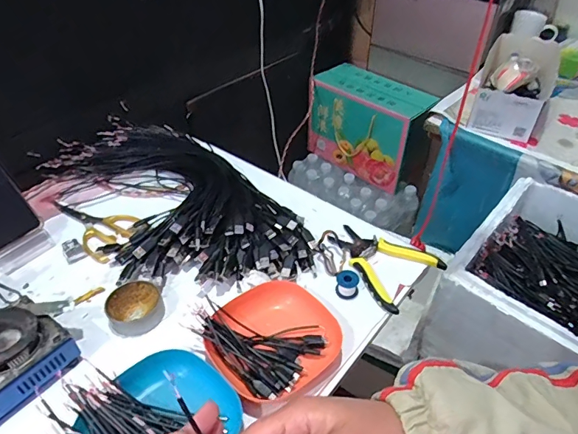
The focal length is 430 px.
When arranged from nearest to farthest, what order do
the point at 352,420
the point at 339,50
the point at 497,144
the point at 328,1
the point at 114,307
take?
the point at 352,420 → the point at 114,307 → the point at 497,144 → the point at 328,1 → the point at 339,50

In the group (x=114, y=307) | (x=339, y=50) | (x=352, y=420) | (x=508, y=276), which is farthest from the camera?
(x=339, y=50)

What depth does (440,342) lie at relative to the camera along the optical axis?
27.27 inches

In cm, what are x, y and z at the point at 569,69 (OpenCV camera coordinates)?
(69.6, -36.5, 100.9)

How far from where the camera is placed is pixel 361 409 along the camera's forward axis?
0.939ft

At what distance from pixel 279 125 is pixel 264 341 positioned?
0.71 m

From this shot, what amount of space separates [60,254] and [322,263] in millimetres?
365

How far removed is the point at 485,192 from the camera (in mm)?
873

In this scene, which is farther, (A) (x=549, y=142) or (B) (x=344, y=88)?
(B) (x=344, y=88)

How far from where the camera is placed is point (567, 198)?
0.74 metres

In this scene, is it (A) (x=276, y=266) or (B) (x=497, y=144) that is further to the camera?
(B) (x=497, y=144)

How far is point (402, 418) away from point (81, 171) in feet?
2.18

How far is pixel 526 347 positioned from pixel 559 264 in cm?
13.1

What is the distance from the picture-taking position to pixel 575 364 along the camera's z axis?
36.0 cm

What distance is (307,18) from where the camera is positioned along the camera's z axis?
104.3cm

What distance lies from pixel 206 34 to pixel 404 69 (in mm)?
515

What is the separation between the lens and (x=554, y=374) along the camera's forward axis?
0.36 metres

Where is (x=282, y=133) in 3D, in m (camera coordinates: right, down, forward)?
(-0.015, -0.215, 1.111)

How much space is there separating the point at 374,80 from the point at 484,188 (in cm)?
44.1

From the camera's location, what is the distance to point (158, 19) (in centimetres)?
87.9

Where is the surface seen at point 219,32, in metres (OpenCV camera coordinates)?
(-0.144, -0.385, 0.908)

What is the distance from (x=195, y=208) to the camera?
24.28 inches

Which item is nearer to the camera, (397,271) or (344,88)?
(397,271)
